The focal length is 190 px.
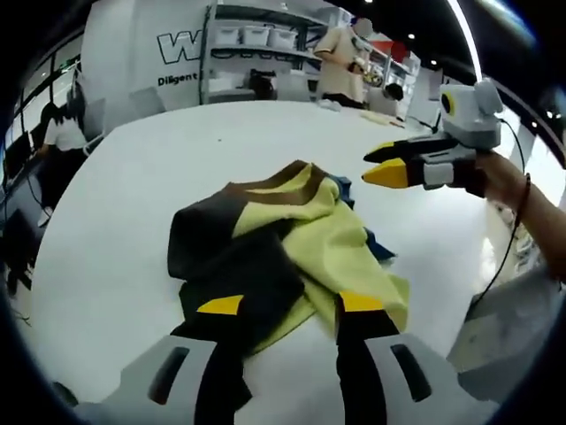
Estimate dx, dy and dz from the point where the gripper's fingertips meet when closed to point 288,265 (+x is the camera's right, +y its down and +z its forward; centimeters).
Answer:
(0.4, -0.4, 3.9)

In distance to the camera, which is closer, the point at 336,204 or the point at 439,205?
the point at 336,204

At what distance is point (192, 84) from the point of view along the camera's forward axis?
69.71 inches

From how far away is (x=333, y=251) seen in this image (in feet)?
0.587

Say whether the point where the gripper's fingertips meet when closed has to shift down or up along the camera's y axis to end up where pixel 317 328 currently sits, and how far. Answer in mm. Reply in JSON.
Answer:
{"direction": "down", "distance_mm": 56}

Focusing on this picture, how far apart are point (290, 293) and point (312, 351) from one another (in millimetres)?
59

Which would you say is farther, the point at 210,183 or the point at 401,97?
the point at 401,97

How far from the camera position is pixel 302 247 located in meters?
0.186

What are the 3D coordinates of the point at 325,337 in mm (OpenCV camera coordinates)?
(34, 113, 140)

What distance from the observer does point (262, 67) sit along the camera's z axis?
209.7 centimetres

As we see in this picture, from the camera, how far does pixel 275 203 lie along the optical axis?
196 mm

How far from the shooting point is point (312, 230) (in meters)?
0.201

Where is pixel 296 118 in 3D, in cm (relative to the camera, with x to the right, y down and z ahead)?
(3.7, -37.2, 67.4)

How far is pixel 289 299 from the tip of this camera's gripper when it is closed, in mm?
32

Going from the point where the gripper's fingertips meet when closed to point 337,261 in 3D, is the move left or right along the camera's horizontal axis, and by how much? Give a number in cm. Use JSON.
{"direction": "right", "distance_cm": 5.0}

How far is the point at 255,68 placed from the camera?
2.058m

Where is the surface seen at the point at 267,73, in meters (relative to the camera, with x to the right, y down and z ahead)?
(-0.289, -2.050, 2.194)

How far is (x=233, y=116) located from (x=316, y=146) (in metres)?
0.372

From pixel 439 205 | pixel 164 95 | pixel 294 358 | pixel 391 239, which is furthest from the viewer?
pixel 164 95

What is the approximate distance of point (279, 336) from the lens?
137 mm

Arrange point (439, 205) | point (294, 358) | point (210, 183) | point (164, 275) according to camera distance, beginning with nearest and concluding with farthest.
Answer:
1. point (294, 358)
2. point (164, 275)
3. point (210, 183)
4. point (439, 205)

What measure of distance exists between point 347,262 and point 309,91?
230.9 centimetres

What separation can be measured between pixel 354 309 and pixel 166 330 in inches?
6.28

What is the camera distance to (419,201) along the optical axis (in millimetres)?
341

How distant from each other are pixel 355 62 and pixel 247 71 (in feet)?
5.872

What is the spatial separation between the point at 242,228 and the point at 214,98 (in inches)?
78.86
